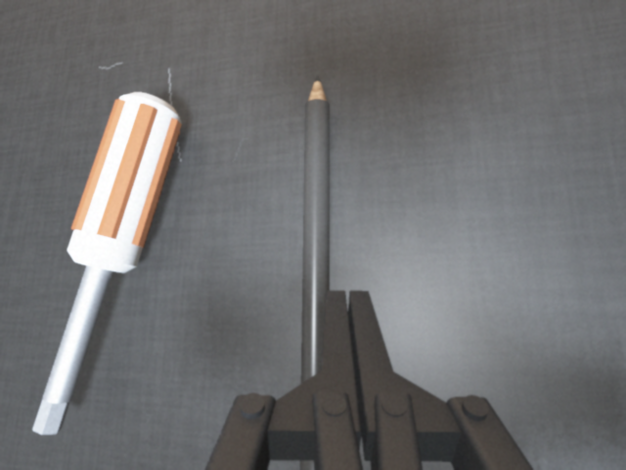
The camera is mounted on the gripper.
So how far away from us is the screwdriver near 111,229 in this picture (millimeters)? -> 127 mm
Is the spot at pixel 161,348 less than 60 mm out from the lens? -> No
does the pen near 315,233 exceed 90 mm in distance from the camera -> Yes
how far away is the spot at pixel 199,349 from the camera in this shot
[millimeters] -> 133 mm
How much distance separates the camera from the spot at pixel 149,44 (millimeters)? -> 169 mm
